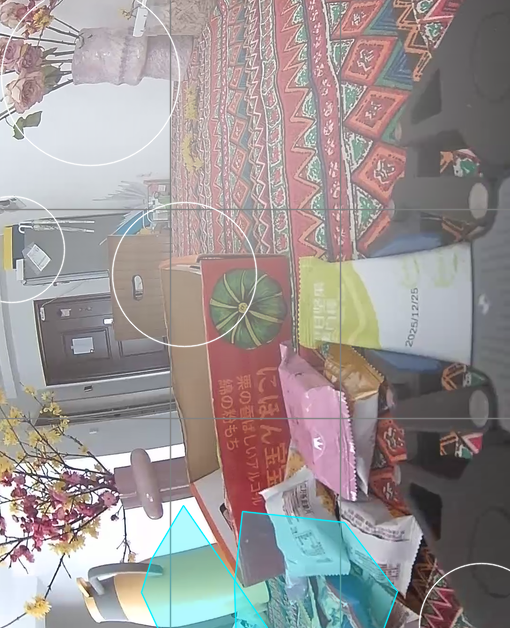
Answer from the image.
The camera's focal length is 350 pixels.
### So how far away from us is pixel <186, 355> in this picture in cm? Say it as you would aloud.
Forty-six centimetres.

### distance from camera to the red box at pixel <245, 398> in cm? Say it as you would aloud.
Twenty-six centimetres.

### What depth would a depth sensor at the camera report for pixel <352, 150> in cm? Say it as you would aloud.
Eighteen centimetres.

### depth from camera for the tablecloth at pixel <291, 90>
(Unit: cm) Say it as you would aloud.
Twenty-three centimetres.

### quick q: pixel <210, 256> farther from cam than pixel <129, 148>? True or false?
False.

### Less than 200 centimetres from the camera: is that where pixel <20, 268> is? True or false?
False.

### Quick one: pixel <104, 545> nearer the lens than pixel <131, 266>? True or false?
False.

